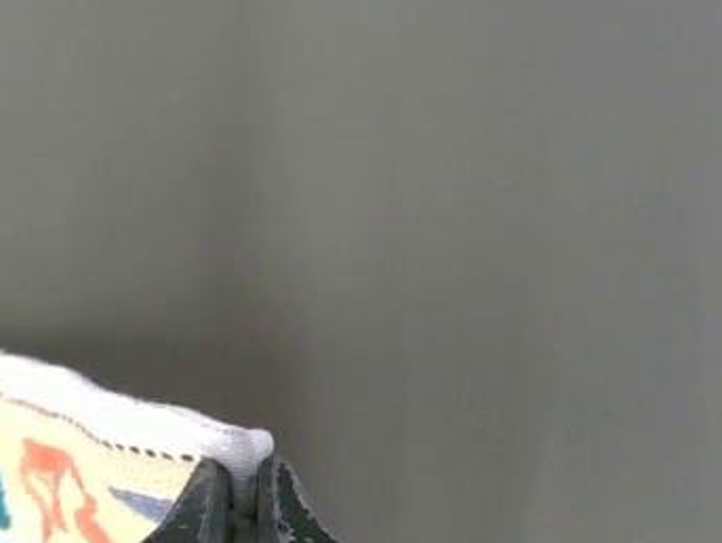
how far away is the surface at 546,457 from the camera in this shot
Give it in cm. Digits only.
24.8

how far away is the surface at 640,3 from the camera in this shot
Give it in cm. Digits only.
27.4

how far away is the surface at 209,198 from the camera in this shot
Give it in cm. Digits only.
26.5

